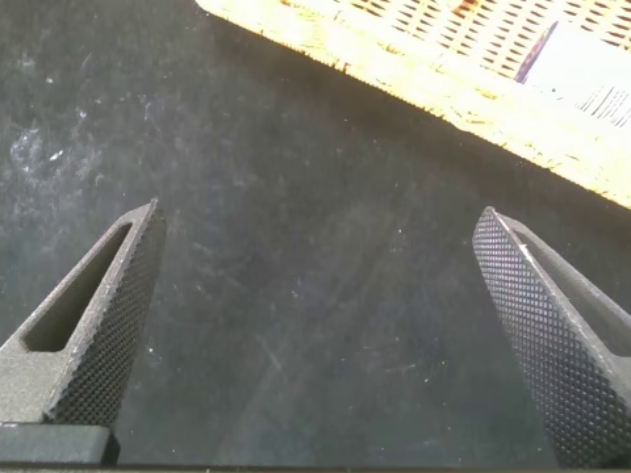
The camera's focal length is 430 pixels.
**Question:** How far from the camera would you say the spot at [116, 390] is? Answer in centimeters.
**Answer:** 8.8

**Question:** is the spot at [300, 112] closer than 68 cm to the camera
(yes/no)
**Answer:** yes

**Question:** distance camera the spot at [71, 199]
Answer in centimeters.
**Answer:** 29.8

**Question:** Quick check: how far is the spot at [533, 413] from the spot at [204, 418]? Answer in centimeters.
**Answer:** 20.3

